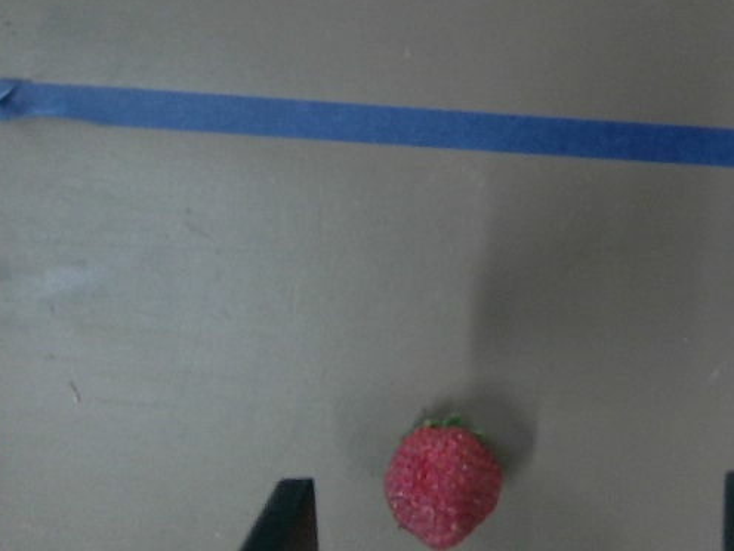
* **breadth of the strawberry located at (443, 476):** 3.0 cm
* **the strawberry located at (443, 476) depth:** 17.6 cm
